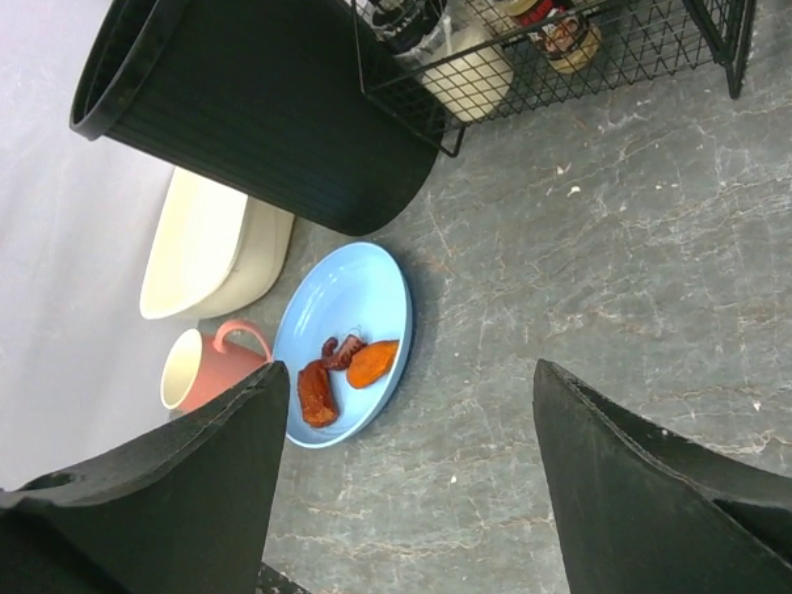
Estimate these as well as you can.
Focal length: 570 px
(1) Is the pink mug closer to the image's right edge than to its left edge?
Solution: no
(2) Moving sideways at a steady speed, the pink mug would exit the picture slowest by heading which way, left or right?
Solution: right
